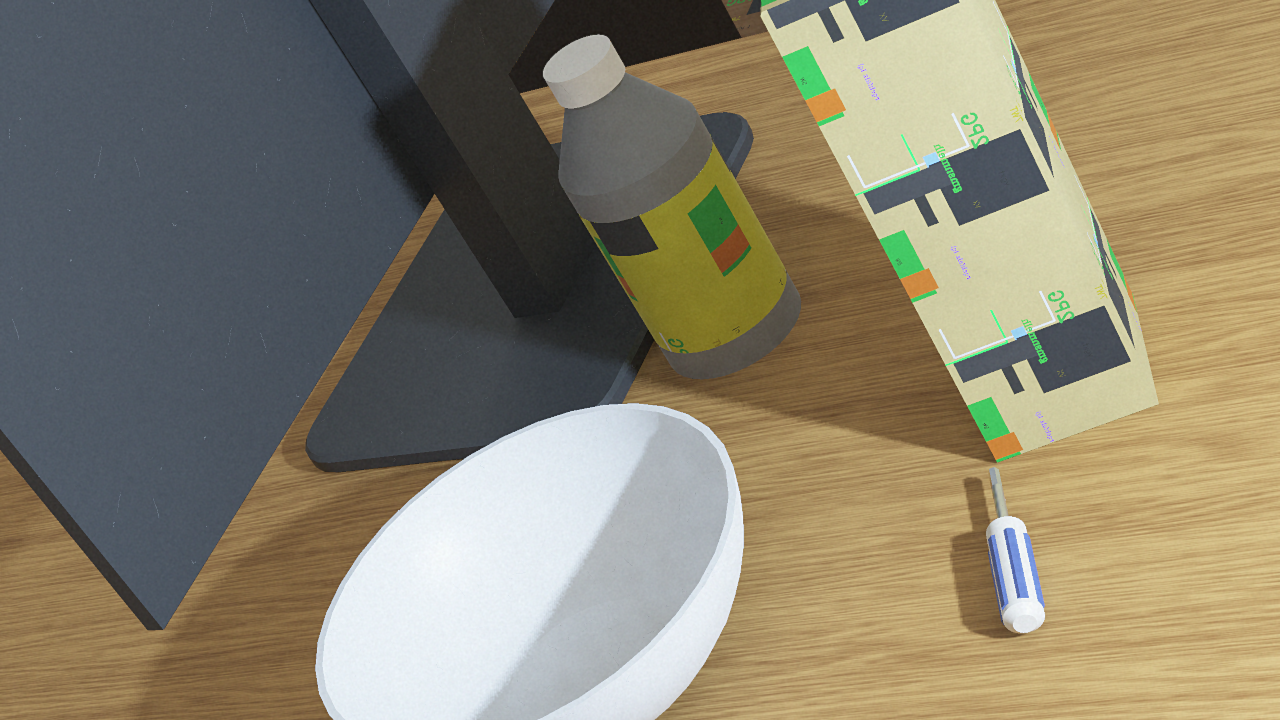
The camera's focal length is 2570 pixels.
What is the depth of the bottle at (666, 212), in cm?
106.2
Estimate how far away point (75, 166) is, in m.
0.94
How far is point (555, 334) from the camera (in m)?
1.13
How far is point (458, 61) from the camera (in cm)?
110.1
